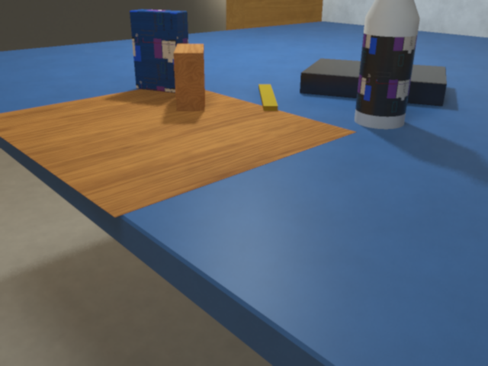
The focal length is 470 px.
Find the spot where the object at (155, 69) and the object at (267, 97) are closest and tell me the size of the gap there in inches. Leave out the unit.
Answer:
4.2
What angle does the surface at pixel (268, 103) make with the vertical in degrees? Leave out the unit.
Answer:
88
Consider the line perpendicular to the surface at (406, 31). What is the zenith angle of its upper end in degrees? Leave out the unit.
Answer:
90
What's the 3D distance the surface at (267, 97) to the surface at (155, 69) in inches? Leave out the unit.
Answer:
7.0
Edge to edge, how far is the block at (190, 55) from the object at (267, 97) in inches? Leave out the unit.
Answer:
3.1
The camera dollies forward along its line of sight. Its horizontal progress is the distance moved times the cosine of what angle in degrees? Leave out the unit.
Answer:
24
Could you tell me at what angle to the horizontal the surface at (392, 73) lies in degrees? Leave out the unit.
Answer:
90
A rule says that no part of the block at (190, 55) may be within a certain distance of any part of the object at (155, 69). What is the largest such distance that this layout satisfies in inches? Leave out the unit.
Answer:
0.6
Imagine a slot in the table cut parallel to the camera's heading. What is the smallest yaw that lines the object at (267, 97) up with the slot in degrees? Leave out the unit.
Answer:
2
